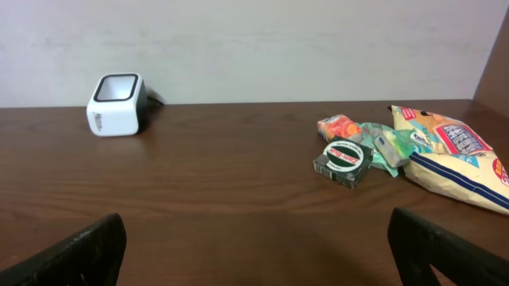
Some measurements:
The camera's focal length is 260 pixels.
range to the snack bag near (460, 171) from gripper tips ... 13.3 inches.
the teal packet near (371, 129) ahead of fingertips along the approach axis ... 13.1 inches.
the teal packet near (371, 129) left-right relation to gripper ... Right.
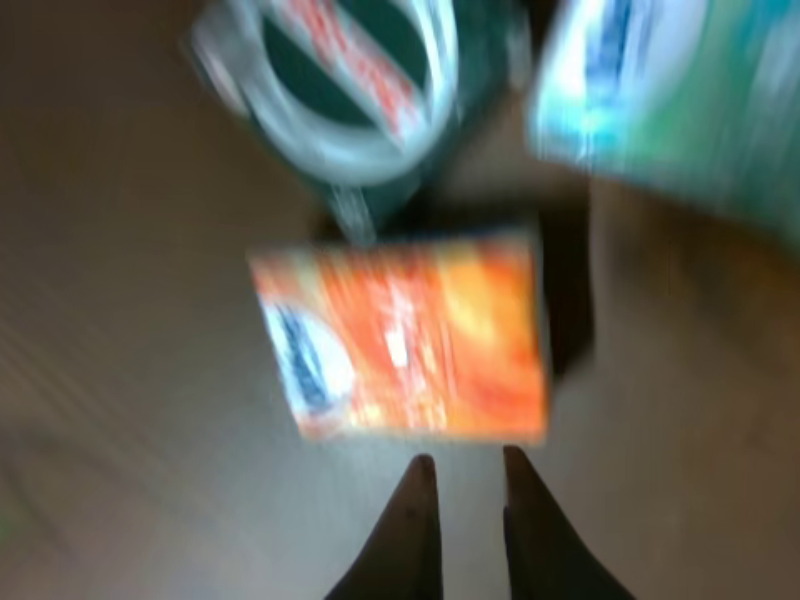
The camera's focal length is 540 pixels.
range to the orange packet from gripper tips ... 1.9 inches.
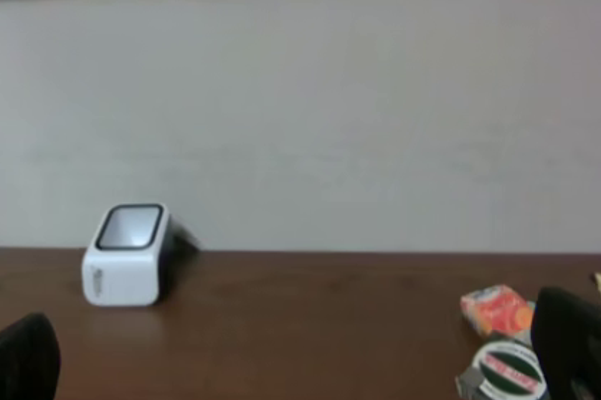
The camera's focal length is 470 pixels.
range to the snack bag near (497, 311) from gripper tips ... 16.8 inches.
